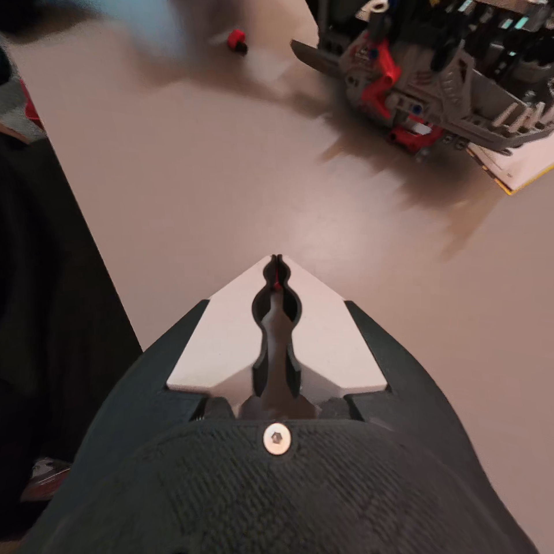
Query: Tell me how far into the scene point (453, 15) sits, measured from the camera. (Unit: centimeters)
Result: Point (453, 15) is at a depth of 10.4 centimeters.
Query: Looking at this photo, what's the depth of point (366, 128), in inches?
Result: Relative to the camera, point (366, 128) sits at a depth of 6.9 inches.
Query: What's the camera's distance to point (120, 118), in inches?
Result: In this image, the depth of point (120, 118) is roughly 7.2 inches.
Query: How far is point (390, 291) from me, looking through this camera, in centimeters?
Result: Looking through the camera, point (390, 291) is about 15.2 centimeters away.
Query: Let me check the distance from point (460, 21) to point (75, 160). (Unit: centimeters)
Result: The 3D distance between point (460, 21) and point (75, 160) comes to 24.8 centimeters.
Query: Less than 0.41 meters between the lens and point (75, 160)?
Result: Yes
